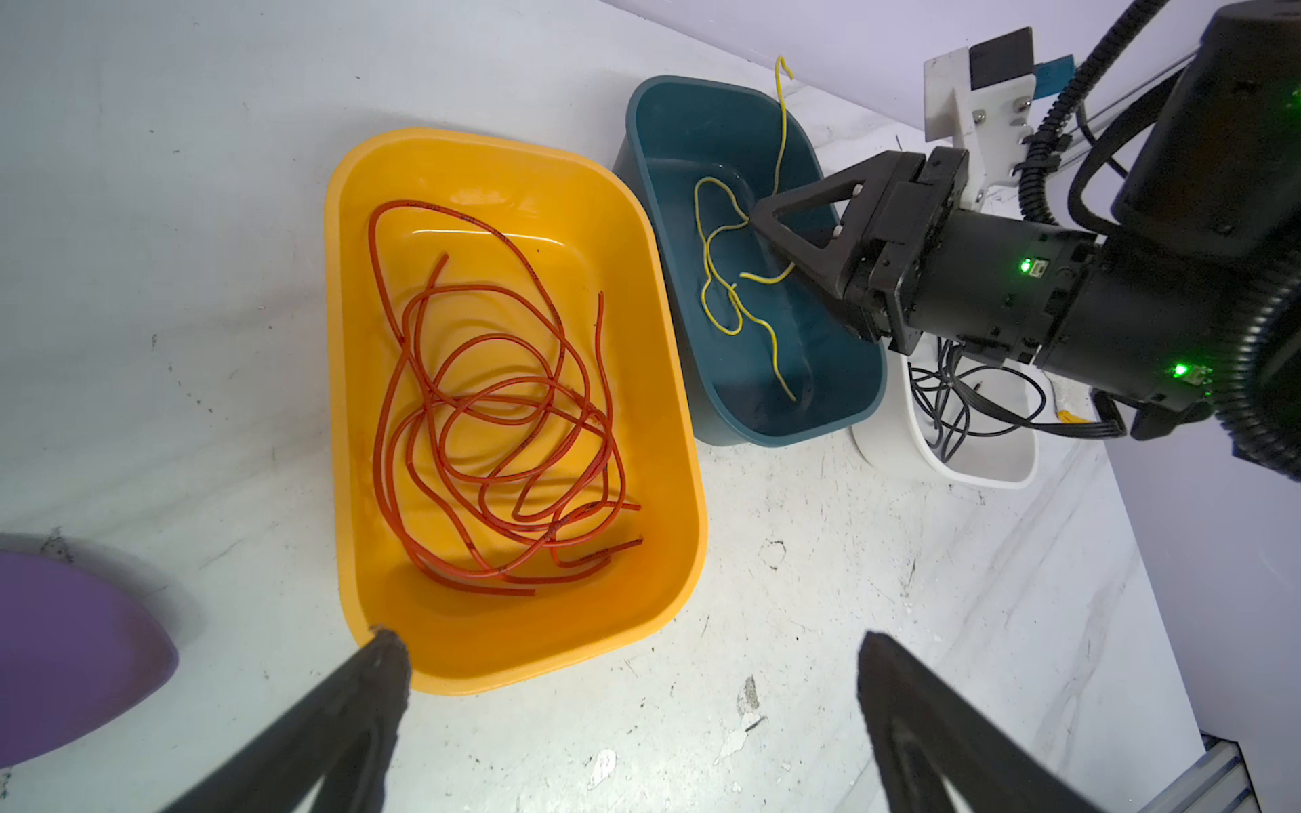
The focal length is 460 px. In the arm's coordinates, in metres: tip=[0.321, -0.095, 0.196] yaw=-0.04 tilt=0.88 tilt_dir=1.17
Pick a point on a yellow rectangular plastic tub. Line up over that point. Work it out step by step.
Yellow rectangular plastic tub: at (481, 641)
Going straight down, the gripper lands at: (510, 612)
Offset right in the picture: about -0.015 m
Offset up in the picture: about -0.010 m
Picture right, in the arm's axes = (cos(yaw), sin(yaw)) = (cos(-0.04), sin(-0.04)) = (0.999, -0.040)
Picture up, in the arm's axes = (-sin(yaw), cos(yaw)) = (0.040, 0.999)
Move = offset right * picture right + offset up * picture up = -0.015 * (0.999, -0.040) + (-0.010) * (0.040, 0.999) = (-0.015, -0.009) m
New position = tip + move = (0.321, -0.095) + (-0.015, -0.009) = (0.306, -0.104) m
Length of the move = sqrt((-0.015)^2 + (-0.009)^2) = 0.017 m
Already lined up (within 0.02 m)? 0.017 < 0.02, so yes
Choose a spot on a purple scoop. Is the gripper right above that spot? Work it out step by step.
Purple scoop: at (106, 662)
Going straight down, the gripper lands at: (510, 612)
Offset right in the picture: about -0.151 m
Offset up in the picture: about -0.013 m
Picture right, in the arm's axes = (cos(yaw), sin(yaw)) = (cos(-0.04), sin(-0.04)) = (0.999, -0.040)
Picture up, in the arm's axes = (-sin(yaw), cos(yaw)) = (0.040, 0.999)
Move = offset right * picture right + offset up * picture up = -0.151 * (0.999, -0.040) + (-0.013) * (0.040, 0.999) = (-0.151, -0.007) m
New position = tip + move = (0.321, -0.095) + (-0.151, -0.007) = (0.170, -0.102) m
Length of the move = sqrt((-0.151)^2 + (-0.007)^2) = 0.151 m
Lined up (within 0.02 m)? 0.151 >= 0.02, so no
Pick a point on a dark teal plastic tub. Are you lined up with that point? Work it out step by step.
Dark teal plastic tub: at (702, 128)
Going straight down, the gripper lands at: (510, 612)
Offset right in the picture: about 0.113 m
Offset up in the picture: about 0.323 m
Picture right, in the arm's axes = (cos(yaw), sin(yaw)) = (cos(-0.04), sin(-0.04)) = (0.999, -0.040)
Picture up, in the arm's axes = (-sin(yaw), cos(yaw)) = (0.040, 0.999)
Move = offset right * picture right + offset up * picture up = 0.113 * (0.999, -0.040) + 0.323 * (0.040, 0.999) = (0.126, 0.318) m
New position = tip + move = (0.321, -0.095) + (0.126, 0.318) = (0.447, 0.223) m
Length of the move = sqrt(0.126^2 + 0.318^2) = 0.342 m
Lined up (within 0.02 m)? 0.342 >= 0.02, so no
